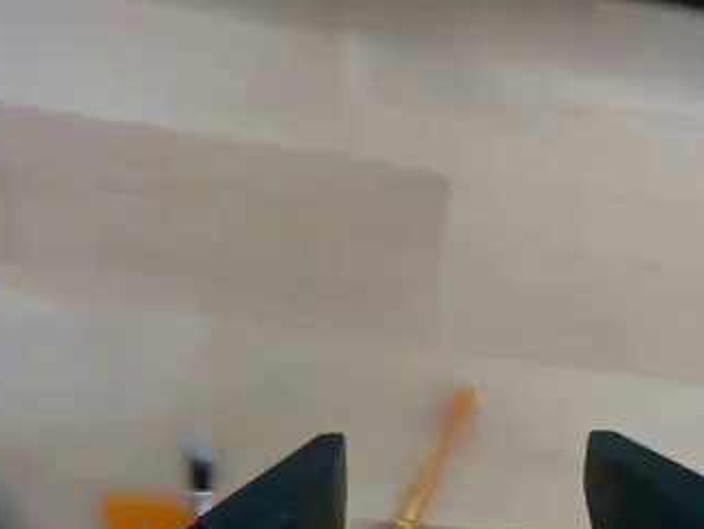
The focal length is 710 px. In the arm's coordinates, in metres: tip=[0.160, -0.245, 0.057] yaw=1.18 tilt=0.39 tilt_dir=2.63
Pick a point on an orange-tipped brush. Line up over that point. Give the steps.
Orange-tipped brush: pixel (417, 491)
Where the gripper would land: (442, 428)
Error right in the picture ≈ -0.006 m
Error up in the picture ≈ -0.017 m
Picture right, in the arm's axes = (cos(yaw), sin(yaw)) = (cos(1.18), sin(1.18)) = (0.381, 0.925)
Picture up, in the arm's axes = (-sin(yaw), cos(yaw)) = (-0.925, 0.381)
Move = error right · picture right + error up · picture up = -0.006 · (0.381, 0.925) + (-0.017) · (-0.925, 0.381) = (0.013, -0.012) m
New position = tip + move = (0.160, -0.245) + (0.013, -0.012) = (0.173, -0.257) m
Distance to move = √(0.013² + (-0.012)²) = 0.018 m
Lined up before moving (within 0.02 m)? 0.018 < 0.02, so yes
